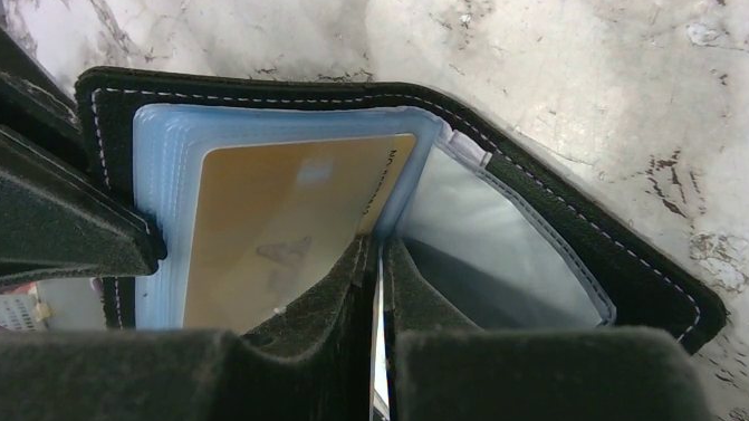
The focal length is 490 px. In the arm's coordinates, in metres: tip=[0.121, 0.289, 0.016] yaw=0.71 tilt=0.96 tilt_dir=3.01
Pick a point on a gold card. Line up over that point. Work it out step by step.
Gold card: pixel (291, 197)
Spot straight below the gripper: (380, 247)
Gap right in the picture ≈ 0.005 m, ignoring height (the point only appears left of the landing spot because of the viewpoint)
Gap up in the picture ≈ 0.023 m
Picture right, in the arm's axes = (cos(yaw), sin(yaw)) = (cos(0.71), sin(0.71)) = (0.758, 0.652)
Picture up, in the arm's axes = (-sin(yaw), cos(yaw)) = (-0.652, 0.758)
Move = gap right × picture right + gap up × picture up = 0.005 × (0.758, 0.652) + 0.023 × (-0.652, 0.758) = (-0.011, 0.021) m
New position = tip + move = (0.121, 0.289) + (-0.011, 0.021) = (0.110, 0.310) m
Distance to move = √((-0.011)² + 0.021²) = 0.024 m
Lined up to begin with (within 0.02 m)? 0.024 ≥ 0.02, so no
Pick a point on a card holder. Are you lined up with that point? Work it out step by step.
Card holder: pixel (660, 297)
Spot straight below the gripper: (380, 247)
Gap right in the picture ≈ 0.078 m
Gap up in the picture ≈ 0.007 m, ignoring height (the point only appears below the landing spot because of the viewpoint)
Picture right, in the arm's axes = (cos(yaw), sin(yaw)) = (cos(0.71), sin(0.71)) = (0.758, 0.652)
Picture up, in the arm's axes = (-sin(yaw), cos(yaw)) = (-0.652, 0.758)
Move = gap right × picture right + gap up × picture up = 0.078 × (0.758, 0.652) + 0.007 × (-0.652, 0.758) = (0.055, 0.056) m
New position = tip + move = (0.121, 0.289) + (0.055, 0.056) = (0.176, 0.345) m
Distance to move = √(0.055² + 0.056²) = 0.078 m
Lined up (within 0.02 m)? 0.078 ≥ 0.02, so no
